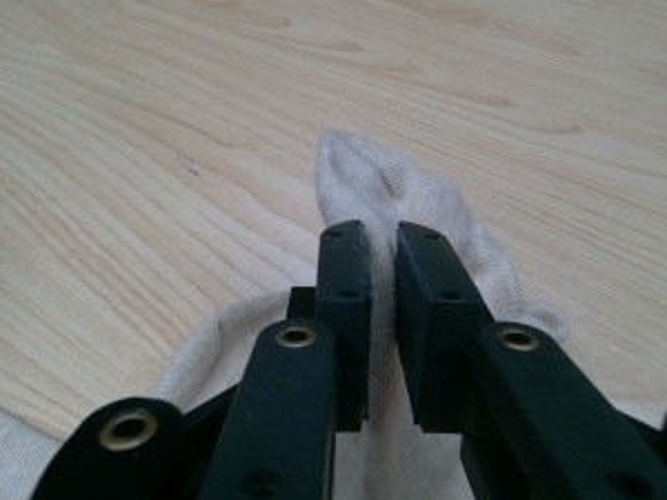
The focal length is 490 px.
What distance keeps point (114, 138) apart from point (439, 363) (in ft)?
0.649

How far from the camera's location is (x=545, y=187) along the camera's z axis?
190 millimetres

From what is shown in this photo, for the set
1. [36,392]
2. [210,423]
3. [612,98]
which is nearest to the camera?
[210,423]

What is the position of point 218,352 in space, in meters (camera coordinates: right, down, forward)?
(-0.037, 0.033, 0.155)

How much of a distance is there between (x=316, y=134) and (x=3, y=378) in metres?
0.148

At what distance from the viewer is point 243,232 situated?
0.184 meters

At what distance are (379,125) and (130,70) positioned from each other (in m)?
0.138

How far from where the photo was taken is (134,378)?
152 mm

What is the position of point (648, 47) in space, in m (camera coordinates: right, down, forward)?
(0.162, -0.104, 0.244)

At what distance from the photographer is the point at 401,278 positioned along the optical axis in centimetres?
9.9

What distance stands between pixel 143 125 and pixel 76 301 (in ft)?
0.309

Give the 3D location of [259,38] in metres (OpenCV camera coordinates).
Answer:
(-0.041, -0.117, 0.265)

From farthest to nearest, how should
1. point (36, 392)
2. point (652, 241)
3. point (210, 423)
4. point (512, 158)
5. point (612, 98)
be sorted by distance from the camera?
point (612, 98), point (512, 158), point (652, 241), point (36, 392), point (210, 423)

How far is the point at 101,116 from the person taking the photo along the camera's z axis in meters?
0.232

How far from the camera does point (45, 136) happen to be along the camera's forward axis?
0.738 feet

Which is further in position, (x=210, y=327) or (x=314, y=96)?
(x=314, y=96)

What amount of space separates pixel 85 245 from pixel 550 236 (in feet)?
0.571

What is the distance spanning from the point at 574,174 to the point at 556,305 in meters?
0.065

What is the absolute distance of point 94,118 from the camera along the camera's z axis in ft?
0.756

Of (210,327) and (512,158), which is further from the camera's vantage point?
(512,158)

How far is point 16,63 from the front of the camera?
26.4 centimetres

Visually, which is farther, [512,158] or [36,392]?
[512,158]

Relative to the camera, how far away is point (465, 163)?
0.201 m
